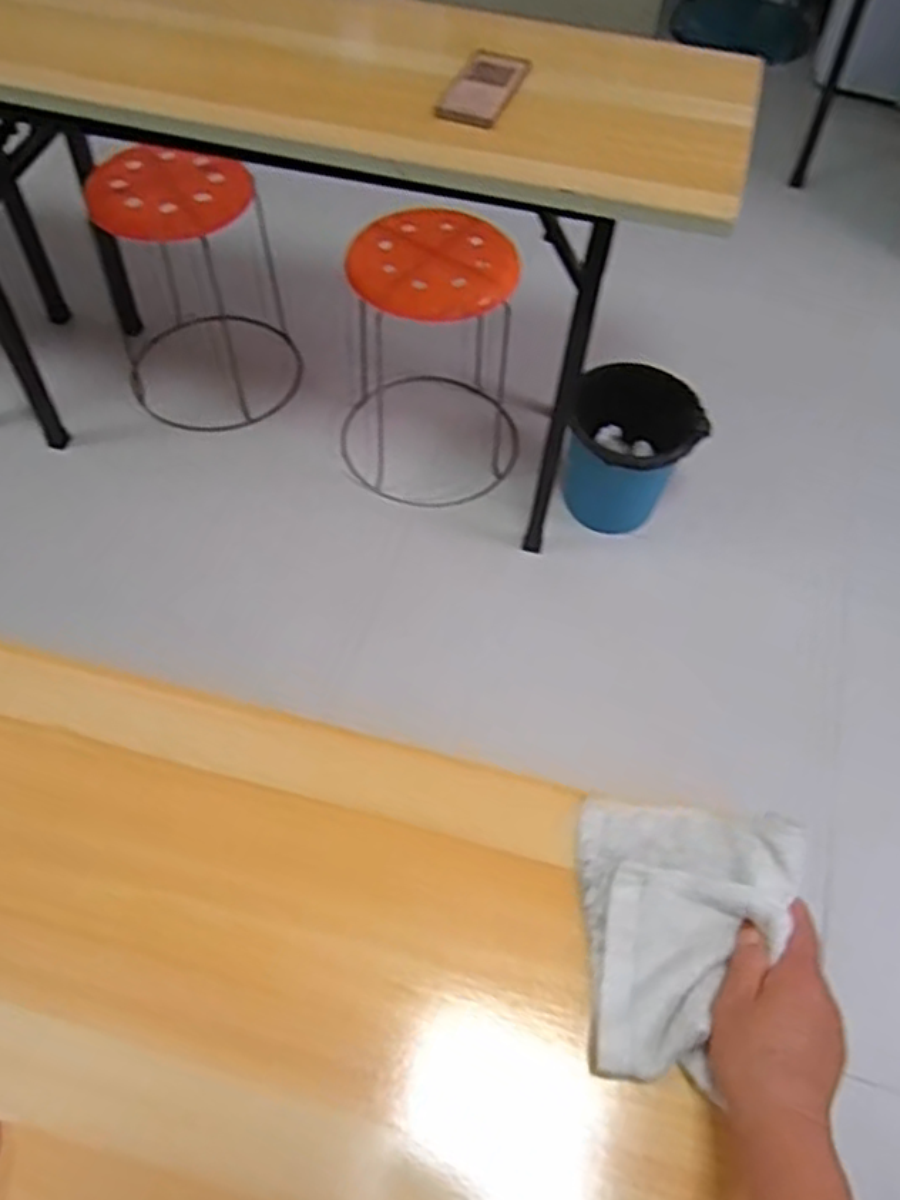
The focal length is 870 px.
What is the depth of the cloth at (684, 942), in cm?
51.6
